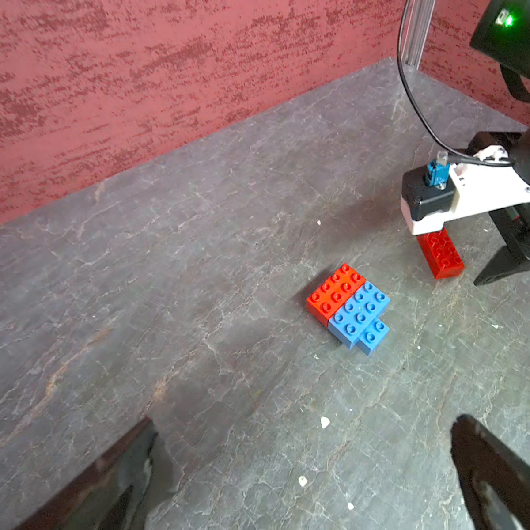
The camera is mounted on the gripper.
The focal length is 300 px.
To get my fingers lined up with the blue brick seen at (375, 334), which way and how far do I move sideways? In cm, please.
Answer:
7.3 centimeters right
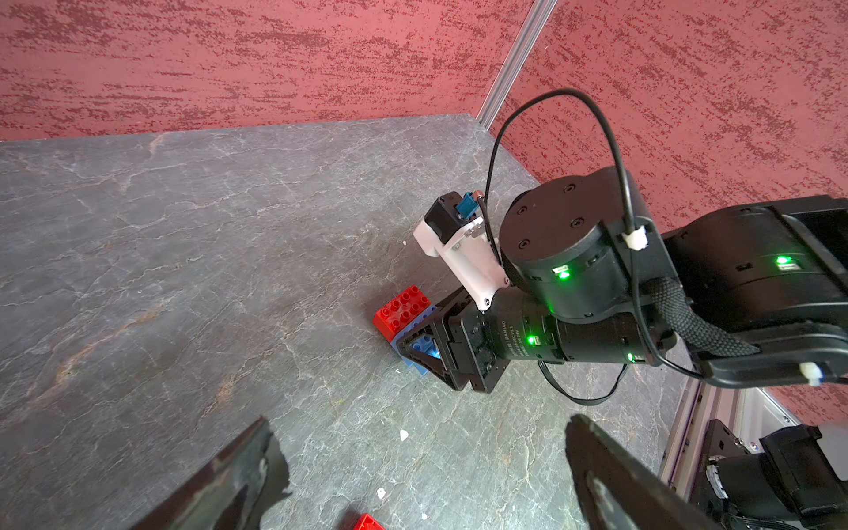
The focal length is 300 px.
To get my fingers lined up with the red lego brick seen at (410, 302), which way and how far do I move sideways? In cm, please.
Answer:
1.2 centimeters left
